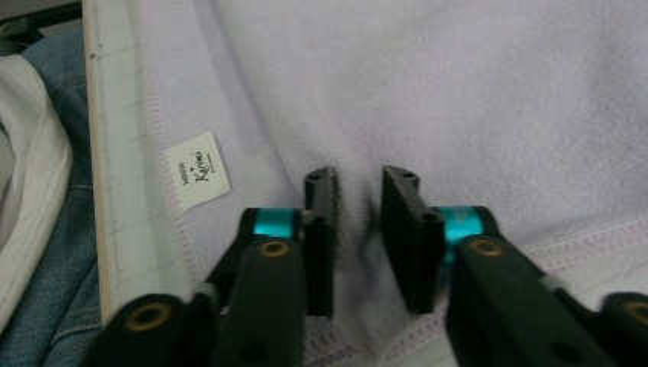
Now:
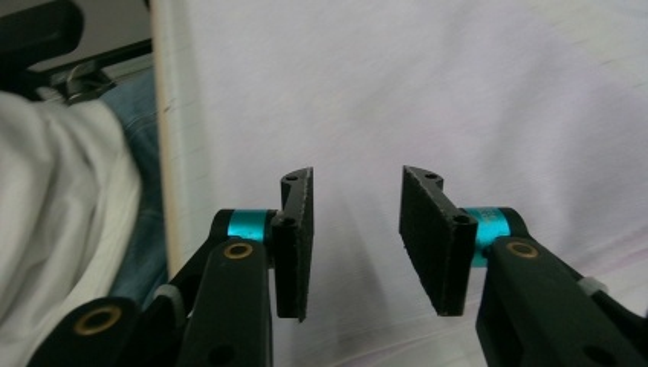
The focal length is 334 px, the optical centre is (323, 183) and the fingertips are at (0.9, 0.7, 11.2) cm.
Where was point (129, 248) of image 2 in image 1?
[56, 229]
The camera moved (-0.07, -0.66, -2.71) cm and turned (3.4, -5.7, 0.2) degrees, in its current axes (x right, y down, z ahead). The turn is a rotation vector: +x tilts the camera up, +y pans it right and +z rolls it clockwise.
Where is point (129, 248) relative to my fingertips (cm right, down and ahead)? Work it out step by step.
In image 1: (56, 229)
Lens distortion: small
Without the rotation = (56, 229) rotated by (-3.4, 5.7, -0.2) degrees = (105, 246)
Disparity in x = 105 - 129 = -24 px
Pixels from centre = 105 - 323 = -218 px
Depth = (focal length · move right - pixels from centre · move ahead) / disparity = (334 · (-0.07) - (-218) · (-2.71)) / (-24) = (-23.38 - 590.78) / (-24) = -614.16 / (-24) = 25.6 cm
Right of the camera ≈ -15.1 cm
Down from the camera ≈ 5.1 cm
From the fingertips = (right, down, depth) - fingertips = (-15.1, 5.1, 25.6) - (0.9, 0.7, 11.2) = (-16.0, 4.4, 14.4) cm
Between the fingers? no
